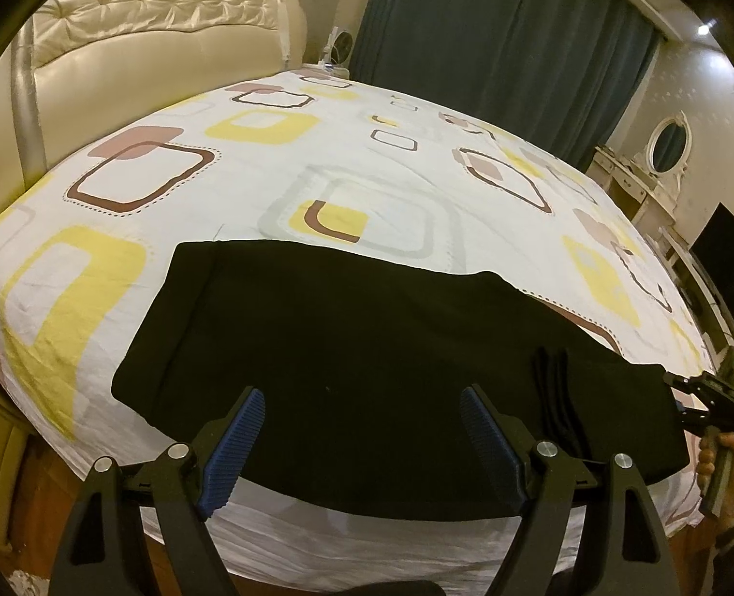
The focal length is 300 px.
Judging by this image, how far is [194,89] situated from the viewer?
0.637 metres

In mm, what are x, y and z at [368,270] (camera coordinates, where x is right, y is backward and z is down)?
(1, -254, -23)

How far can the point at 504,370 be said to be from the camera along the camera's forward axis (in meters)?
0.222

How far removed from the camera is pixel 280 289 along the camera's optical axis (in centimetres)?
21.8

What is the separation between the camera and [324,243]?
0.998 ft

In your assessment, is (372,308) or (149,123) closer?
(372,308)

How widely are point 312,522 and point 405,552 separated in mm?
68

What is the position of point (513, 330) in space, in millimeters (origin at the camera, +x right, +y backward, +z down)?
(139, -253, 29)

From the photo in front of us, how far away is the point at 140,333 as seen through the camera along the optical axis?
0.167 m

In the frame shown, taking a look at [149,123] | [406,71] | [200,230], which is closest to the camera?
[200,230]

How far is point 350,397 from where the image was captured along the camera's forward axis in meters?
0.179

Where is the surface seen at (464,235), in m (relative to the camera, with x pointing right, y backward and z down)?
(0.133, -0.380, -0.085)

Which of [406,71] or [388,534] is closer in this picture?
[388,534]

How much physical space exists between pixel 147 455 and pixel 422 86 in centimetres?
302.9

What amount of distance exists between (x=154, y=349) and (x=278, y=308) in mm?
97

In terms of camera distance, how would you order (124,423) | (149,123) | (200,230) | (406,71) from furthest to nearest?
(406,71) > (149,123) > (200,230) > (124,423)

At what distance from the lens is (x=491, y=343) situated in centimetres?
23.8

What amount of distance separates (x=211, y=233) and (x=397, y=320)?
211 millimetres

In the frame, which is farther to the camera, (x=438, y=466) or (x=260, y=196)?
(x=260, y=196)

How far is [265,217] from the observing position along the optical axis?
0.314 metres

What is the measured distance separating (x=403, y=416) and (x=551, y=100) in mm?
3261

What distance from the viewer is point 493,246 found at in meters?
0.382

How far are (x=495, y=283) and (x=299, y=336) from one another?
0.207 m
